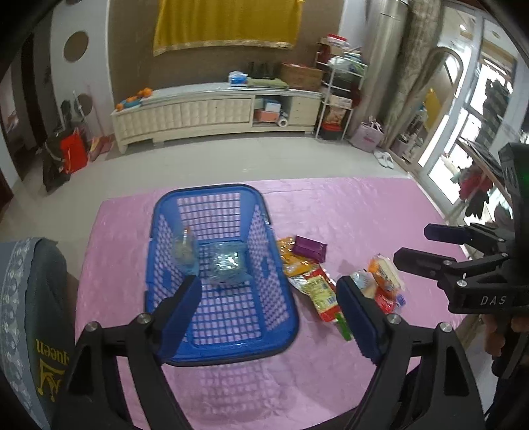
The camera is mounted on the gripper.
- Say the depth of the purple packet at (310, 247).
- Roughly 39.3 cm.
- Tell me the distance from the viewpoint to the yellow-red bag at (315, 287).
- Looks like 34.2 cm.
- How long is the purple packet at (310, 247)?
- Somewhere around 7.1 cm.
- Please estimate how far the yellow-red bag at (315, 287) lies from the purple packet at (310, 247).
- My estimate is 8.4 cm.
